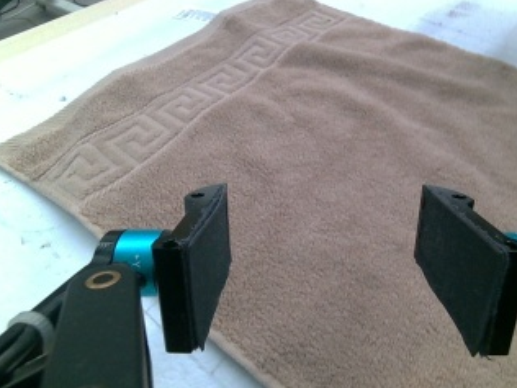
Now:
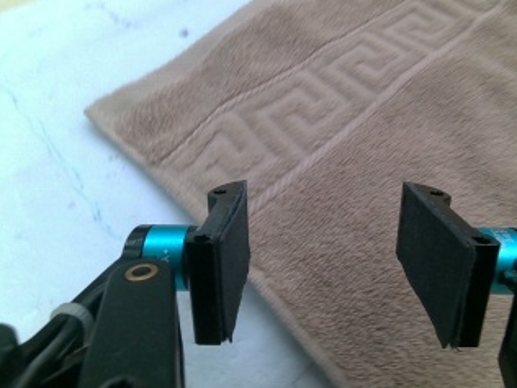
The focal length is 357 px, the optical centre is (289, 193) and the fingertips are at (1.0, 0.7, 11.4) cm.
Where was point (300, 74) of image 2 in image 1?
[138, 116]
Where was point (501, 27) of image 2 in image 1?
[272, 75]
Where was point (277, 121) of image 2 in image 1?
[120, 146]
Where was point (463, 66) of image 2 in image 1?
[242, 101]
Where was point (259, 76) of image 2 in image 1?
[108, 120]
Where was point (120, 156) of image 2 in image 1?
[12, 179]
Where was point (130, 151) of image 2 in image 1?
[18, 175]
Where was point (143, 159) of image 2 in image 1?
[27, 178]
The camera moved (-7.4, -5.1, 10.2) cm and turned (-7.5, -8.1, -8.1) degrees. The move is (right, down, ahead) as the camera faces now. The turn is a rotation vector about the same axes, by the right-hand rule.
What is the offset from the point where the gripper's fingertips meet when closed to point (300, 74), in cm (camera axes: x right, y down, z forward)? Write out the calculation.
Match in image 1: (138, 116)
Lens distortion: small
Without the rotation = (138, 116) rotated by (7.5, 8.1, 8.1) degrees = (205, 53)
Parallax in x = 205 − 300 = -95 px
Pixels from centre = 205 − 289 = -84 px
Depth = (focal length × move right − pixels from centre × move ahead) / parallax = (357 × (-7.4) − (-84) × 10.2) / (-95) = (-2641.8 − (-856.8)) / (-95) = -1785 / (-95) = 18.8 cm
Right of the camera = (x − centre x) × depth / focal length = (300 − 289) × 18.8 / 357 = 0.6 cm
Down from the camera = (y − centre y) × depth / focal length = (74 − 193) × 18.8 / 357 = -6.3 cm
Offset = (right, down, depth) − fingertips = (0.6, -6.3, 18.8) − (1.0, 0.7, 11.4) = (-0.4, -7.0, 7.4) cm
Between the fingers? no
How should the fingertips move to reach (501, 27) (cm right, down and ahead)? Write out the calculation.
Match in image 1: (272, 75)
Lens distortion: small
Without the rotation = (272, 75) rotated by (7.5, 8.1, 8.1) degrees = (344, 22)
Parallax in x = 344 − 501 = -157 px
Pixels from centre = 344 − 289 = 55 px
Depth = (focal length × move right − pixels from centre × move ahead) / parallax = (357 × (-7.4) − 55 × 10.2) / (-157) = (-2641.8 − 561) / (-157) = -3202.8 / (-157) = 20.4 cm
Right of the camera ≈ 12.3 cm
Down from the camera ≈ -9.6 cm
Offset = (right, down, depth) − fingertips = (12.3, -9.6, 20.4) − (1.0, 0.7, 11.4) = (11.3, -10.3, 9.0) cm
Between the fingers? no
